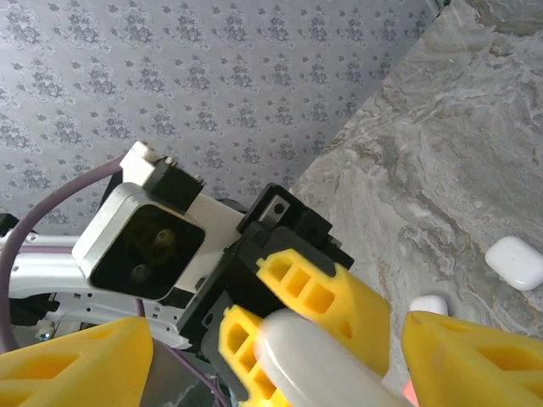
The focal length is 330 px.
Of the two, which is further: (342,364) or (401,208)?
(401,208)

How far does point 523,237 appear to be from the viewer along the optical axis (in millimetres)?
381

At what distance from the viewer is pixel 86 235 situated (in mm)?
136

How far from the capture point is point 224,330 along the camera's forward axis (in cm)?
14.7

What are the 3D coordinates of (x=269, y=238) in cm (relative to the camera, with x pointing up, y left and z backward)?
(-1.6, 0.2, -15.7)

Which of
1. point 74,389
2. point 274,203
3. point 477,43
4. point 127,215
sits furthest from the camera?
point 477,43

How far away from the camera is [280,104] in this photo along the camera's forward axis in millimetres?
730

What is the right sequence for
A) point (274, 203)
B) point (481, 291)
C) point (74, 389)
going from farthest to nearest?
point (481, 291) > point (274, 203) > point (74, 389)

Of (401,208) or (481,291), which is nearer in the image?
(481,291)

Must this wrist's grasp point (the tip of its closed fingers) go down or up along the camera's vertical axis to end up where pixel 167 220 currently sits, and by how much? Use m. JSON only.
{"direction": "up", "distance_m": 0.028}

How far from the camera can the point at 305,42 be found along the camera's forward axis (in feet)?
2.246

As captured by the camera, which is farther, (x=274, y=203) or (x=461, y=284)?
(x=461, y=284)

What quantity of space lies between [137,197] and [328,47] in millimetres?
686

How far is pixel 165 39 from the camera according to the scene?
1.961 feet

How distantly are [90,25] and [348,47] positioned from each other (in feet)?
1.648

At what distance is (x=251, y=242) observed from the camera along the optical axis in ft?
0.530

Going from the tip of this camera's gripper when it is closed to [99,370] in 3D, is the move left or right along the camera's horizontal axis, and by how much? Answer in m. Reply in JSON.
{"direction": "left", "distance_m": 0.037}

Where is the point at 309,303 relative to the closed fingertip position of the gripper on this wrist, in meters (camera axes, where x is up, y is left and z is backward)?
(-0.004, -0.013, -0.037)

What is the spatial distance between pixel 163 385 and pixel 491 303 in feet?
1.932

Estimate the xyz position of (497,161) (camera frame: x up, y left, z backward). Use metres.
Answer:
(0.057, -0.305, -0.445)

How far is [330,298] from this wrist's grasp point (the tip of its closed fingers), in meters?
0.043

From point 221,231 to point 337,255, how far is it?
0.224ft

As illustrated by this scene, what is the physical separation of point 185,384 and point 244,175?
467mm

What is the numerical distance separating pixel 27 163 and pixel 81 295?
33.3cm

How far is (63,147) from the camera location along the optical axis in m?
0.626

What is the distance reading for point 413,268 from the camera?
0.459 metres

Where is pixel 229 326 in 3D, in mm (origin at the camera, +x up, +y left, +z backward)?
(-54, 19, -146)
